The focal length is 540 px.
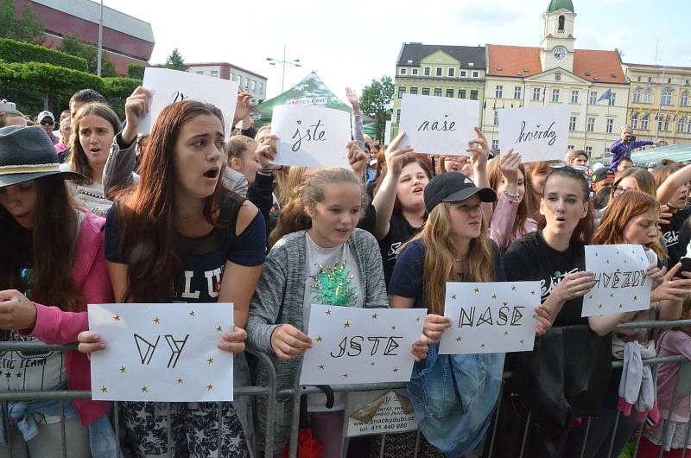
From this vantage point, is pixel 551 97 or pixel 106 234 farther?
pixel 551 97

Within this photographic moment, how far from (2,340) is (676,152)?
20.5 m

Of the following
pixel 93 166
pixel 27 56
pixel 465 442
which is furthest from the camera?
pixel 27 56

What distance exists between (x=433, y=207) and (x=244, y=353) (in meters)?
1.24

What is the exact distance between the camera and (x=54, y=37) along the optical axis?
67.9 m

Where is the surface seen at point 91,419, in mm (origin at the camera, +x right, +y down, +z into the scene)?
(-1050, 786, 2221)

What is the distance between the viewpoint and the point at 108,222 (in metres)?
2.21

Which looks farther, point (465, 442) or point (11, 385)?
point (465, 442)

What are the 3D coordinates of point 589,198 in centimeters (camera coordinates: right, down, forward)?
(145, -18, 320)

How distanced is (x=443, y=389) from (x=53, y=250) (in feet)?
5.96

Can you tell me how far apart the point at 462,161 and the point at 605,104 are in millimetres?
79433

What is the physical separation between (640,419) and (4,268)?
3334 mm

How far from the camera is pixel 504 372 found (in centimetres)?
282

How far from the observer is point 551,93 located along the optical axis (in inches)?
3036

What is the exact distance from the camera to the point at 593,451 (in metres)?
3.07

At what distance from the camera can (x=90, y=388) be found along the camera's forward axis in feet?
7.36

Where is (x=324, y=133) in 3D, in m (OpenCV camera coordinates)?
(-0.15, -0.66, 3.73)

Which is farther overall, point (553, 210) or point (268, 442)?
point (553, 210)

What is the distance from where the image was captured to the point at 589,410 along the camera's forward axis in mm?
2824

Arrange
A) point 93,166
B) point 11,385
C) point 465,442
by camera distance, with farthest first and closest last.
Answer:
point 93,166
point 465,442
point 11,385

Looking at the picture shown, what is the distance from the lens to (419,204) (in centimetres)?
349

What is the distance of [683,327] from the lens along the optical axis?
3.22m

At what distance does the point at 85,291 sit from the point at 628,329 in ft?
8.88
